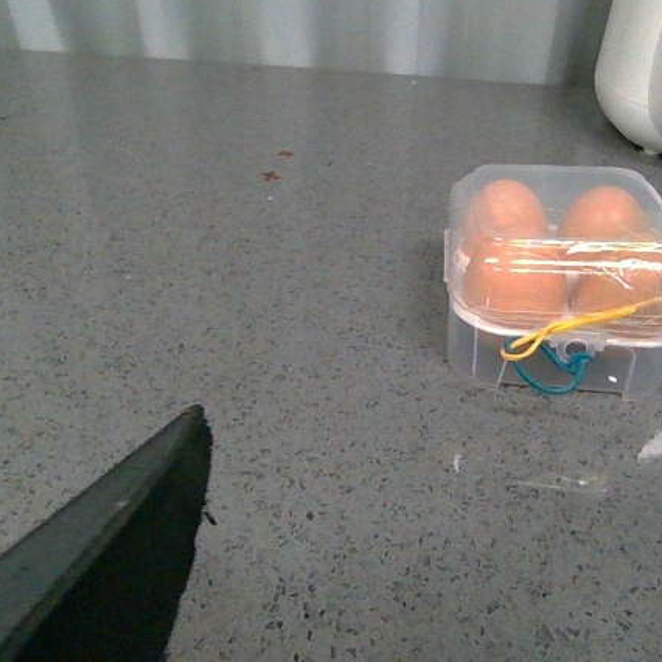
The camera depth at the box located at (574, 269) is 9.6 in.
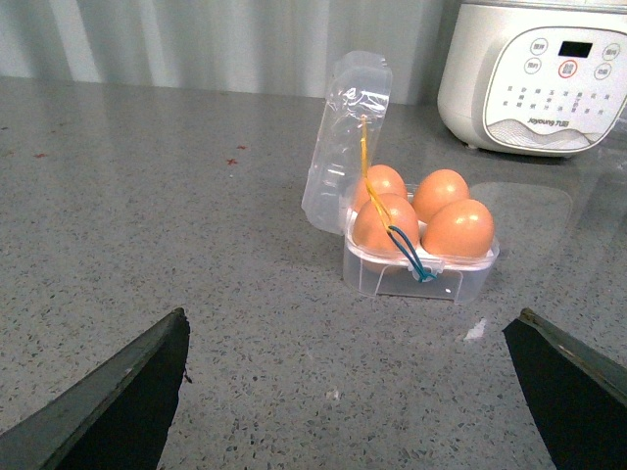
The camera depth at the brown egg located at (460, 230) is 9.2 in.
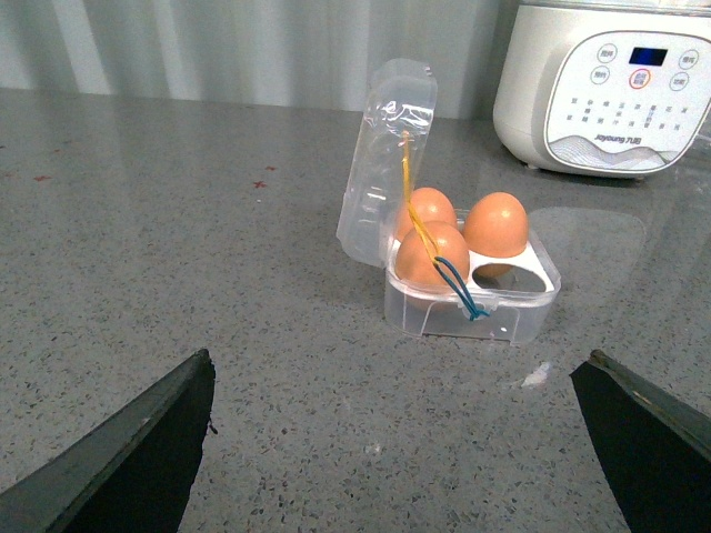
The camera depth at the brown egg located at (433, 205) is 10.8 in.
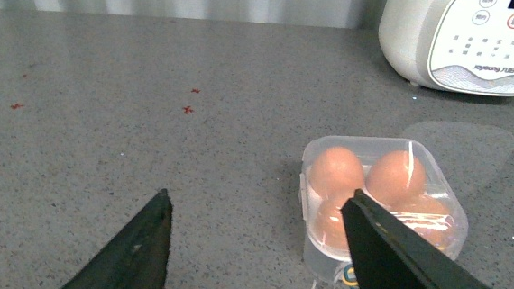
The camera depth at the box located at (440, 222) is 8.6 in.
